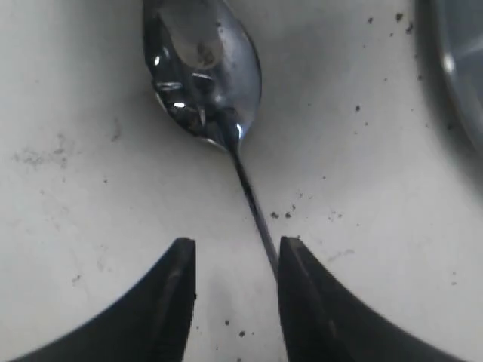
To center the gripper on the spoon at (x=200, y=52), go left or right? left
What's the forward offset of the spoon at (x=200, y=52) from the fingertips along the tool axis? 0.034 metres
